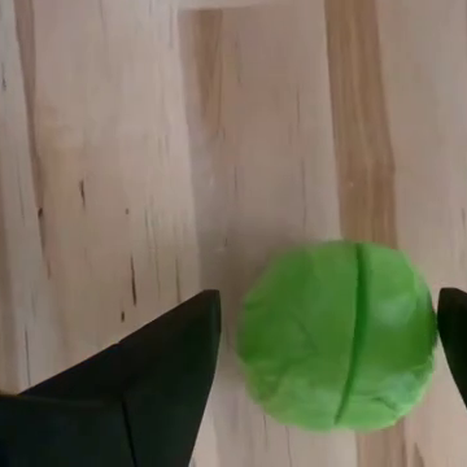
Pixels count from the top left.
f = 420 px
the round green produce - width: 4.8 cm
